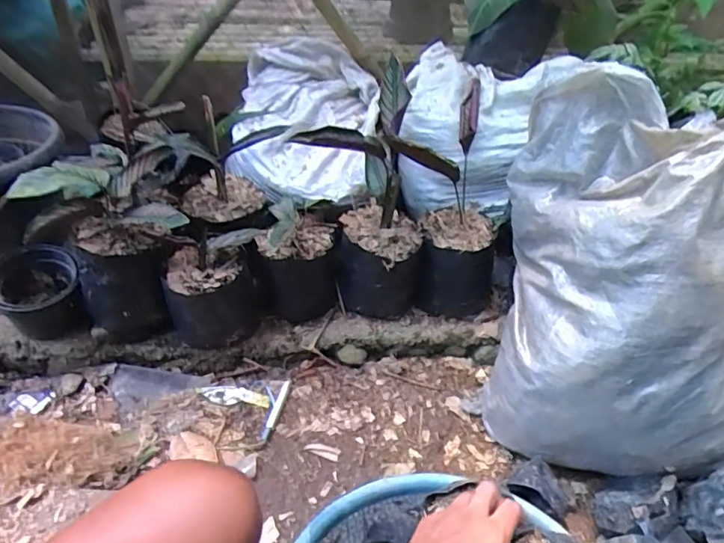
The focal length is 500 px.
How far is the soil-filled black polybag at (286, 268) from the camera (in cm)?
97.8
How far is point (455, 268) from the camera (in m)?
0.945
